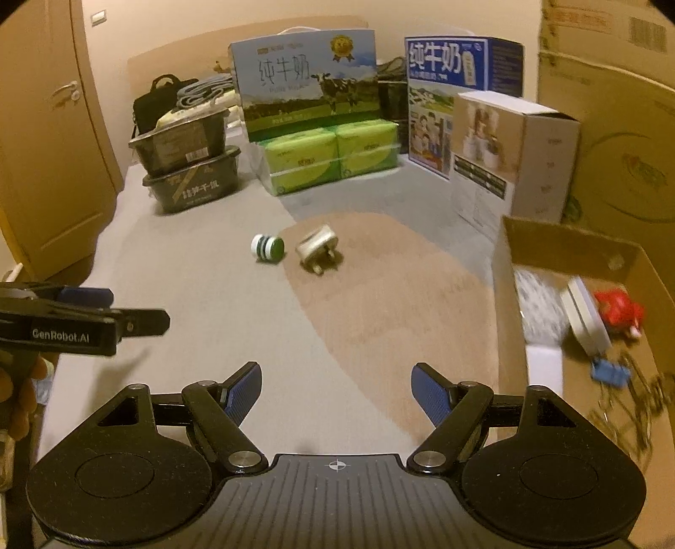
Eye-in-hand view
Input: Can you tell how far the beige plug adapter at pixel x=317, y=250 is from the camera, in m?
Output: Approximately 0.354 metres.
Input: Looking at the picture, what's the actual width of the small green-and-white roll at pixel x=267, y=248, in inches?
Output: Approximately 1.7 inches.
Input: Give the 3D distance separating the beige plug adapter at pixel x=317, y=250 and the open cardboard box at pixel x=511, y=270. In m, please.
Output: Approximately 0.207 metres.
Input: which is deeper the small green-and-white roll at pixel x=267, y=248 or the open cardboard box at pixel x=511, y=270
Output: The small green-and-white roll.
